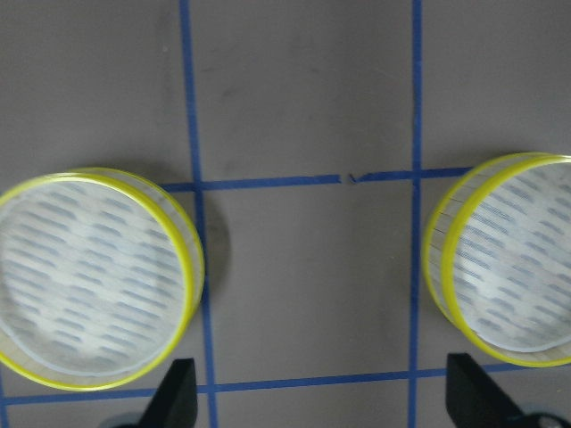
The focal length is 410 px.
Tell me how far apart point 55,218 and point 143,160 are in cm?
10.3

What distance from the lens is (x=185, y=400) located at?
130 millimetres

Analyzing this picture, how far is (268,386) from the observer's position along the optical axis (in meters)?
0.487

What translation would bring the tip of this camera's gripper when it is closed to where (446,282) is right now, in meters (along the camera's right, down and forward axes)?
(0.145, 0.011, 0.253)

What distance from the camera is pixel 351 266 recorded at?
1.528 feet

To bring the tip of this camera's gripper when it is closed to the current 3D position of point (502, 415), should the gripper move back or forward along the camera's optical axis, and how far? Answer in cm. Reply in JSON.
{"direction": "back", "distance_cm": 5.0}

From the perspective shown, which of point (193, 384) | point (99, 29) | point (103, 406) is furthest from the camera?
point (103, 406)

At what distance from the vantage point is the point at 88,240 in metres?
0.419

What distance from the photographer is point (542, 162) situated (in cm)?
40.7

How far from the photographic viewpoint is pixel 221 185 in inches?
17.51

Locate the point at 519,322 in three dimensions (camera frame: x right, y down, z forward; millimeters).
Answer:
(249, 121, 448)

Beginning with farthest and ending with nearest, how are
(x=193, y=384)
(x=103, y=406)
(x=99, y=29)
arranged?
(x=103, y=406), (x=99, y=29), (x=193, y=384)

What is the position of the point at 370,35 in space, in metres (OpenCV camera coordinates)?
(0.082, -0.182, 0.425)

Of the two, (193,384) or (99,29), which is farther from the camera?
(99,29)

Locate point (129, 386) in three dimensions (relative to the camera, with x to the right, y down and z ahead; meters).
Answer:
(-0.188, 0.205, 0.480)

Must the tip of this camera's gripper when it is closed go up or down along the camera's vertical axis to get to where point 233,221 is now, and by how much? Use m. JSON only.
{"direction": "up", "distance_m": 0.049}

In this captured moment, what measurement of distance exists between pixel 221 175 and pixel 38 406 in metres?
0.347

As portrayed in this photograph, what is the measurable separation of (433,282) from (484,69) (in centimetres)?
23.3

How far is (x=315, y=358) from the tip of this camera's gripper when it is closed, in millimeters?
342

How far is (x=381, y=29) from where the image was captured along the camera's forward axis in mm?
425

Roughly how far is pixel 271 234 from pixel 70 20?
299 mm

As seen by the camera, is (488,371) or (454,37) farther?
(488,371)

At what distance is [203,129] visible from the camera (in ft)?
1.425

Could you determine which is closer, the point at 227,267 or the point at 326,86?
the point at 326,86

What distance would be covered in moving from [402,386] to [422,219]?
204 mm

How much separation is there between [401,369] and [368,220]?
0.611 feet

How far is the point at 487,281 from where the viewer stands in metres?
0.441
